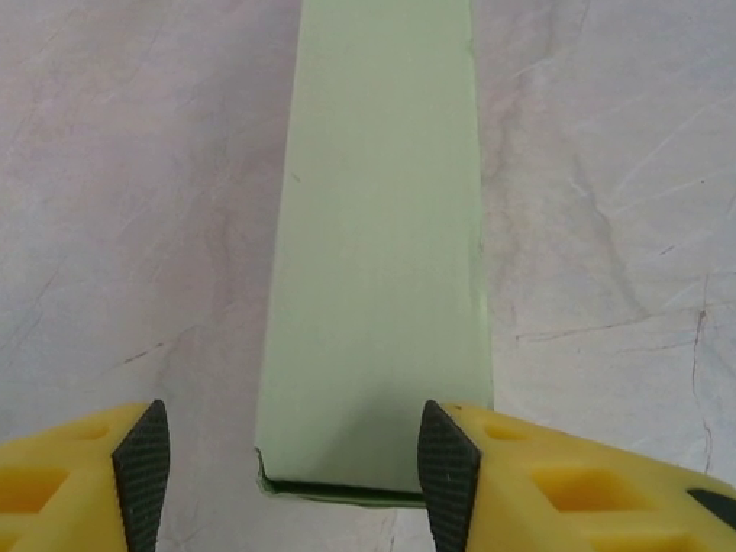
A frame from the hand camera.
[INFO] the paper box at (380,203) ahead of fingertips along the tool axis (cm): 3.6
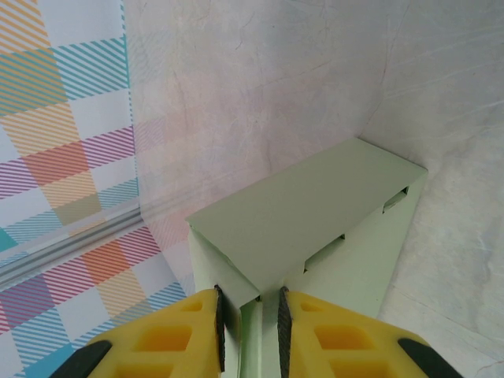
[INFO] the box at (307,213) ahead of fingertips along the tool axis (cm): 2.7
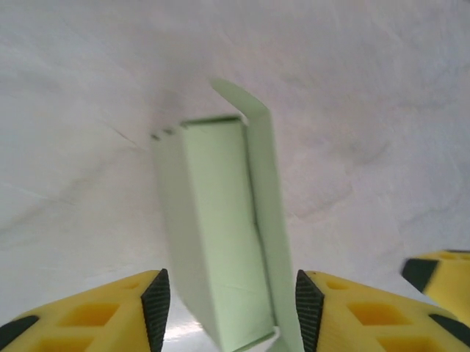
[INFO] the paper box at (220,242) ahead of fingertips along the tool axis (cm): 7.2
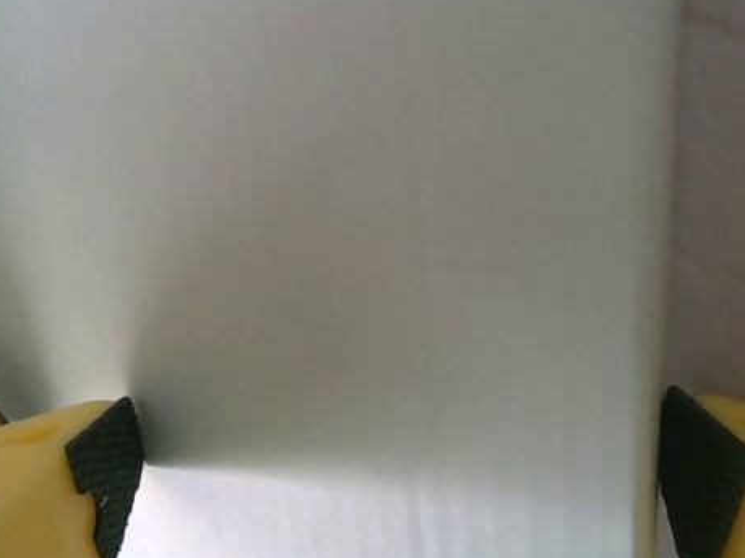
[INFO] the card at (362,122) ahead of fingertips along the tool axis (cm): 1.4
